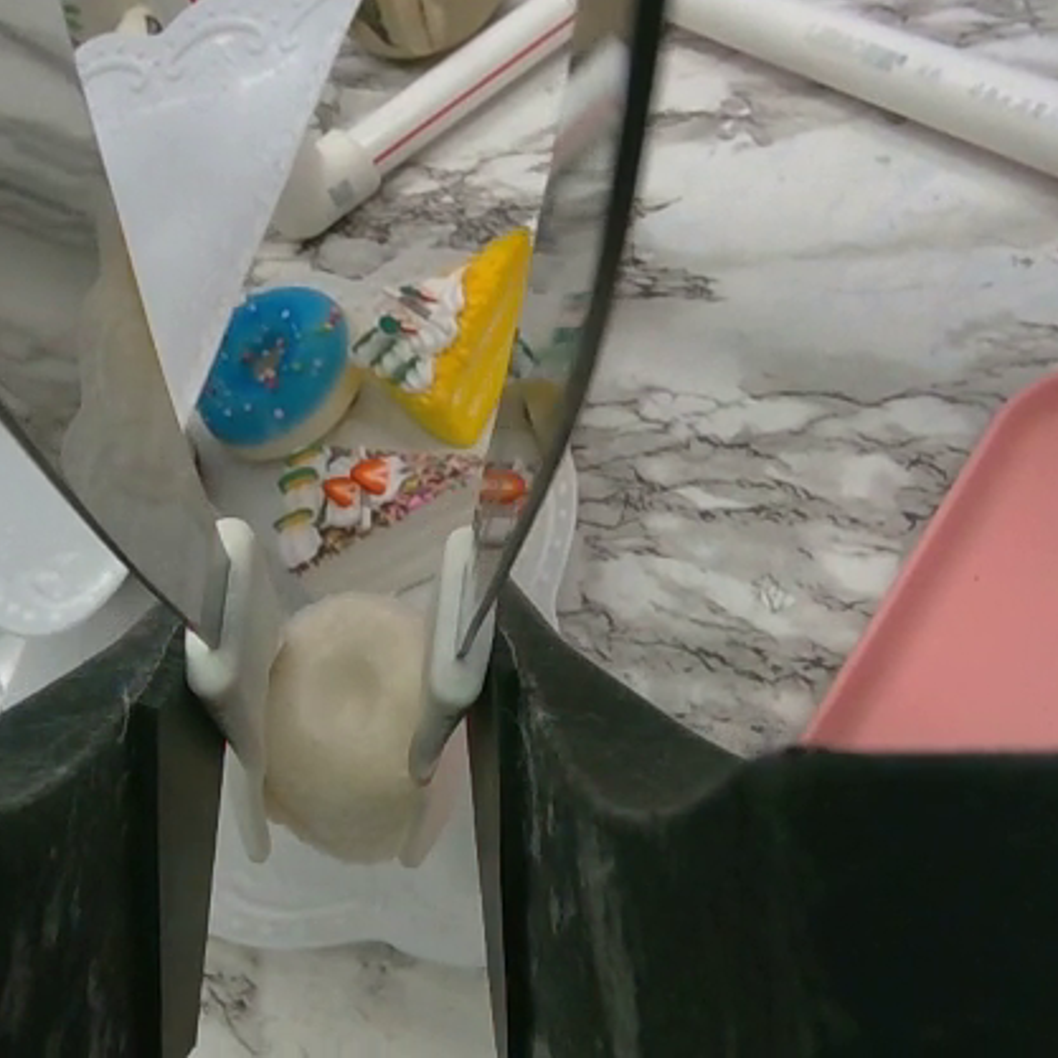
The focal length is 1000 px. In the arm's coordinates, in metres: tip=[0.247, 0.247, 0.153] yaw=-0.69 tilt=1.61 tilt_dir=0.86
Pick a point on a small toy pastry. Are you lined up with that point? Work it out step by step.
Small toy pastry: pixel (280, 386)
Going straight down, the gripper lands at: (583, 886)
Gap right in the image ≈ -0.075 m
Gap up in the image ≈ 0.168 m
Image right, in the arm's axes = (cos(yaw), sin(yaw)) = (cos(-0.69), sin(-0.69)) = (0.771, -0.637)
Image up, in the arm's axes = (-sin(yaw), cos(yaw)) = (0.637, 0.771)
Move = gap right · image right + gap up · image up = -0.075 · (0.771, -0.637) + 0.168 · (0.637, 0.771) = (0.049, 0.177) m
New position = tip + move = (0.247, 0.247) + (0.049, 0.177) = (0.296, 0.424) m
Distance to move = √(0.049² + 0.177²) = 0.184 m
Lined up (within 0.02 m)? 0.184 ≥ 0.02, so no
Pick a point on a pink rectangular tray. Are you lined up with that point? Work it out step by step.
Pink rectangular tray: pixel (1036, 625)
Going straight down, the gripper lands at: (583, 886)
Gap right in the image ≈ 0.119 m
Gap up in the image ≈ 0.044 m
Image right, in the arm's axes = (cos(yaw), sin(yaw)) = (cos(-0.69), sin(-0.69)) = (0.771, -0.637)
Image up, in the arm's axes = (-sin(yaw), cos(yaw)) = (0.637, 0.771)
Move = gap right · image right + gap up · image up = 0.119 · (0.771, -0.637) + 0.044 · (0.637, 0.771) = (0.120, -0.042) m
New position = tip + move = (0.247, 0.247) + (0.120, -0.042) = (0.367, 0.205) m
Distance to move = √(0.120² + (-0.042)²) = 0.127 m
Lined up (within 0.02 m)? 0.127 ≥ 0.02, so no
